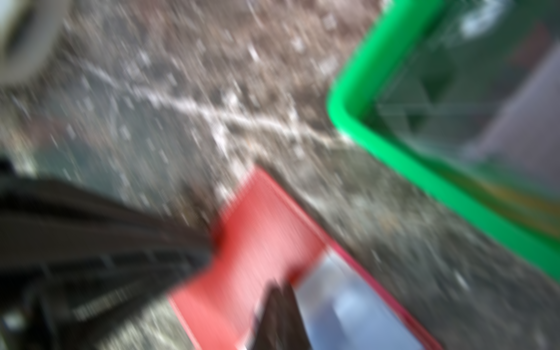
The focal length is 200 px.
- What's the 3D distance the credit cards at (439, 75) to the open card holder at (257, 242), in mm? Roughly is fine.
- approx. 107 mm
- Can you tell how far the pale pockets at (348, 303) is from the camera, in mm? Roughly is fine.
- approx. 98 mm
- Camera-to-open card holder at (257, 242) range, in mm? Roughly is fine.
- approx. 115 mm
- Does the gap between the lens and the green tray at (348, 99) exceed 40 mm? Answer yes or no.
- yes
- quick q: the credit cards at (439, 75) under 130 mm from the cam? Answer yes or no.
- yes
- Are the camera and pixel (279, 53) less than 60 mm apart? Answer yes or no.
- no
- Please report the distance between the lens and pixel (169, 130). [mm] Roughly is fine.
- approx. 143 mm
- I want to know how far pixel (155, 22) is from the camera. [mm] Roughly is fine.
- approx. 154 mm
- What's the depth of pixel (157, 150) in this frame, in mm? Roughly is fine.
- approx. 145 mm
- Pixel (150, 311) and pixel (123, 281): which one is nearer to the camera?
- pixel (123, 281)
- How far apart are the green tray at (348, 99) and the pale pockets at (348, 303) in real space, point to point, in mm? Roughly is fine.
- approx. 89 mm
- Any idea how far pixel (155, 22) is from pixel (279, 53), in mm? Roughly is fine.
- approx. 112 mm
